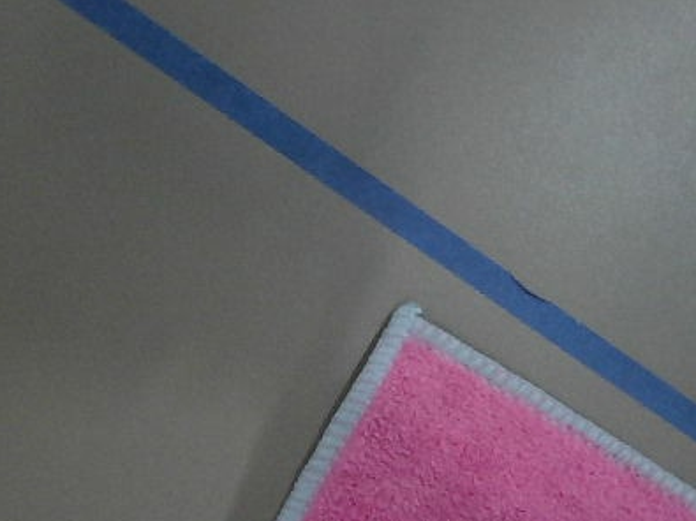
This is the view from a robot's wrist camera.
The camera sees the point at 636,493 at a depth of 244 mm.
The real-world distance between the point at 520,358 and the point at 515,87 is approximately 82 mm.
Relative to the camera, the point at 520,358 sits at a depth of 239 mm.
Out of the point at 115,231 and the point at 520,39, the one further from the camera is the point at 520,39.
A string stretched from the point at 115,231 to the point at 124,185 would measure 12 mm.
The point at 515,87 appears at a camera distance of 245 mm.
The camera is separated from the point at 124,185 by 215 mm.
